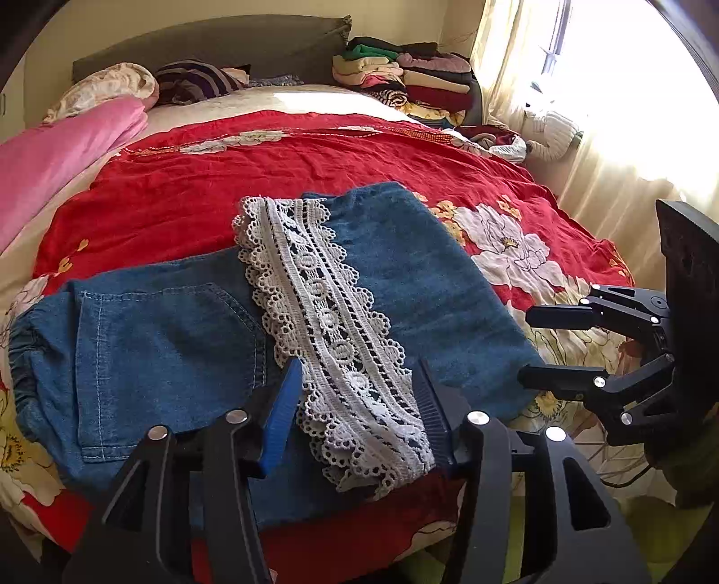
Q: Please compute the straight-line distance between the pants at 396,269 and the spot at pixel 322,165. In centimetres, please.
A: approx. 22.1 cm
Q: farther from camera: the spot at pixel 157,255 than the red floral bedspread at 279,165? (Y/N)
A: N
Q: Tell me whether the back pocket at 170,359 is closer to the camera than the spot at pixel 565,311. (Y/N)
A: Y
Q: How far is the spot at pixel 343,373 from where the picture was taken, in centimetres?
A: approx. 13.8 cm
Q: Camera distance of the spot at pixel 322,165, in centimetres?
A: approx. 34.0 cm
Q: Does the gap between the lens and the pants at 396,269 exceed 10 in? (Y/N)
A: N
